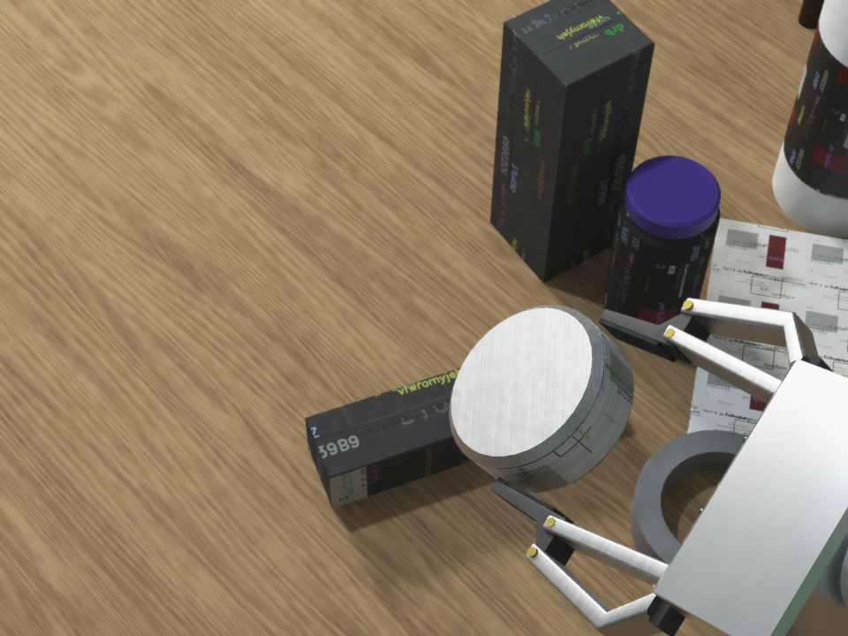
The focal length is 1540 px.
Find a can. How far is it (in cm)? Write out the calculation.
Position in the image: (541, 398)
Edges: (485, 470), (598, 328)
Apparent size = sqrt((598 - 485)^2 + (470 - 328)^2) = 181 px
Real size ≈ 8.2 cm
Distance = focal length * real size / apparent size = 1540 * 8.2 / 181 = 69.8 cm
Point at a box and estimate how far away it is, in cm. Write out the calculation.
Position in the image: (566, 129)
Edges: (495, 136), (636, 145)
Apparent size = sqrt((636 - 495)^2 + (145 - 136)^2) = 141 px
Real size ≈ 9.1 cm
Distance = focal length * real size / apparent size = 1540 * 9.1 / 141 = 99.4 cm
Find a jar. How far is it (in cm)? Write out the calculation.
Position in the image: (662, 238)
Edges: (615, 226), (711, 251)
Apparent size = sqrt((711 - 615)^2 + (251 - 226)^2) = 99 px
Real size ≈ 6.1 cm
Distance = focal length * real size / apparent size = 1540 * 6.1 / 99 = 94.9 cm
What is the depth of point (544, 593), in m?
0.925
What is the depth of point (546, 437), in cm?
68.4
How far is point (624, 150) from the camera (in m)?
0.991
